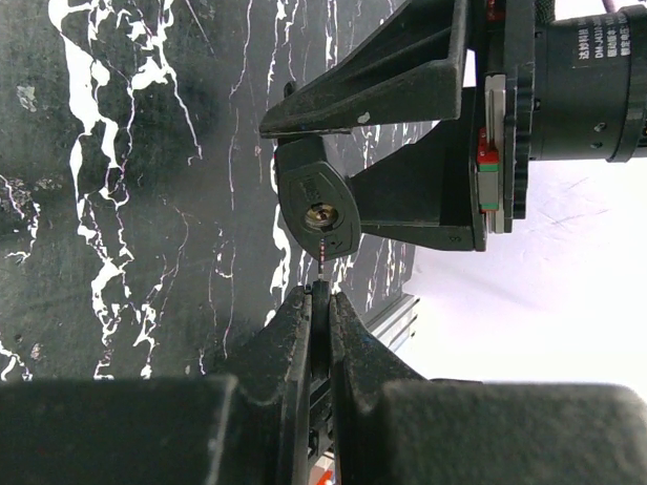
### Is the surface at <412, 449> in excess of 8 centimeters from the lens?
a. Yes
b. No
b.

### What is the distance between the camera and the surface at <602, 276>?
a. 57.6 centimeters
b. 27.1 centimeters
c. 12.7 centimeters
a.

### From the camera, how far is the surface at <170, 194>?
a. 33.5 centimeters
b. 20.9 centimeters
b.

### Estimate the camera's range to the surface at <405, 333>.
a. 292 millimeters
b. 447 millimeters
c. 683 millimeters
c.

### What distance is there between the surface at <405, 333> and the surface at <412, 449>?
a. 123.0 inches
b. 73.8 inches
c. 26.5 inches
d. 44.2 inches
c.

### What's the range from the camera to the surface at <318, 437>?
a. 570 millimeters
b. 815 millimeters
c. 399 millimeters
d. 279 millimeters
c.

